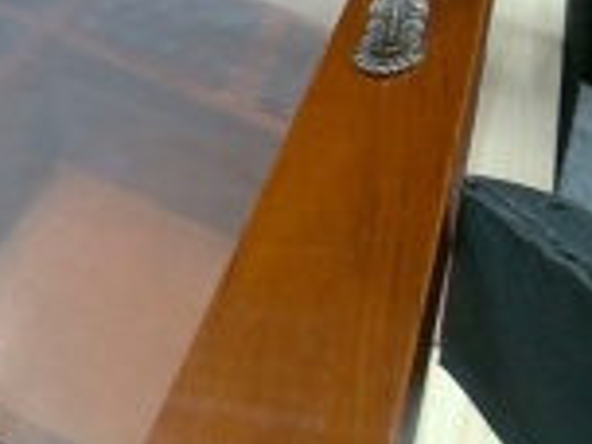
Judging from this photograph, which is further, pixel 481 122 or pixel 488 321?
pixel 481 122

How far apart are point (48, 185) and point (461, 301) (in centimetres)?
9.2

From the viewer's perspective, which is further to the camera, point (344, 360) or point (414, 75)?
point (414, 75)

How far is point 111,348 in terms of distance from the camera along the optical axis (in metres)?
0.112

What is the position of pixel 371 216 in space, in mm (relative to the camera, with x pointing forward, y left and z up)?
(104, -8, 1)

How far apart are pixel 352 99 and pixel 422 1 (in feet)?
0.112

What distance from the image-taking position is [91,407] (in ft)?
0.323

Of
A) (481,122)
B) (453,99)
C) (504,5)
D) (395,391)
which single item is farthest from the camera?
(504,5)

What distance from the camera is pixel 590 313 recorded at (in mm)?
85

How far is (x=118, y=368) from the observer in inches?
4.20

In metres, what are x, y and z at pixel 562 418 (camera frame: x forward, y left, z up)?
(0.090, -0.025, -0.019)

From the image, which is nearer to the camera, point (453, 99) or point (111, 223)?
point (453, 99)

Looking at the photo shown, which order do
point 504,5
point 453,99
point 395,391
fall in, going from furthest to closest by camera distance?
point 504,5 → point 453,99 → point 395,391

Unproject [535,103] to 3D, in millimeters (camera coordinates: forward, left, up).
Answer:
(443, -111, 58)

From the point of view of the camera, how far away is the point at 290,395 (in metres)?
0.087

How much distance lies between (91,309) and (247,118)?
6.2 centimetres

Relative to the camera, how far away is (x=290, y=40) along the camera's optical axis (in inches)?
7.50

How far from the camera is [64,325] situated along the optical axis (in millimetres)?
121

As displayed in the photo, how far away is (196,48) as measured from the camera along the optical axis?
0.197m

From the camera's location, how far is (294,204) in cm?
11.1

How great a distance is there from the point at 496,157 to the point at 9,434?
33.2cm

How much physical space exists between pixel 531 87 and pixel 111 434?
0.393 meters

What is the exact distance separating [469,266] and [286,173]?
0.029 metres
